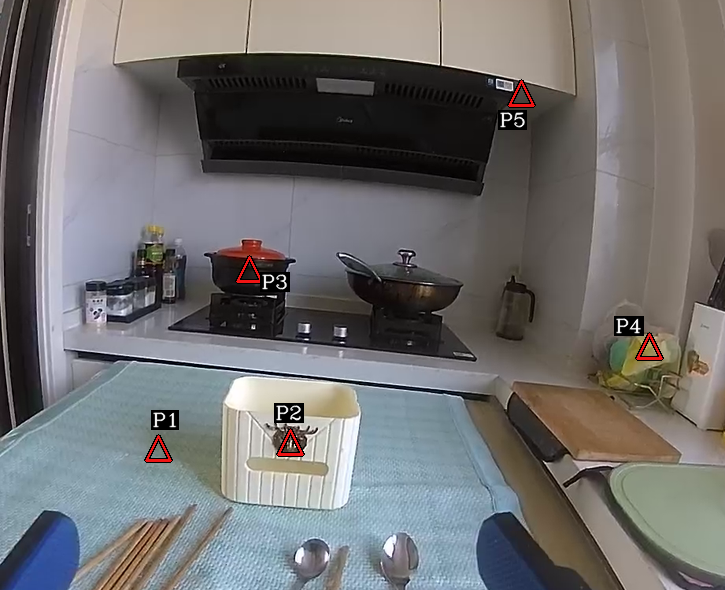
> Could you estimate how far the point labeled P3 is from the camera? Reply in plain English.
Depth: 125.2cm.
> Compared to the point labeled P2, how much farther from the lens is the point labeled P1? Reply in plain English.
That's about 11.2cm.
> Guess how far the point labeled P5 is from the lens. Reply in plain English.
Looks like 125.3cm.
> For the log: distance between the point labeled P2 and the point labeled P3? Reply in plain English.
Somewhere around 78.8cm.
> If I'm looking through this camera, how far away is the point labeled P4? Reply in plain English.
It's about 90.1cm away.
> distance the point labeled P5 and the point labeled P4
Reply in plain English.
Approximately 76.6cm.
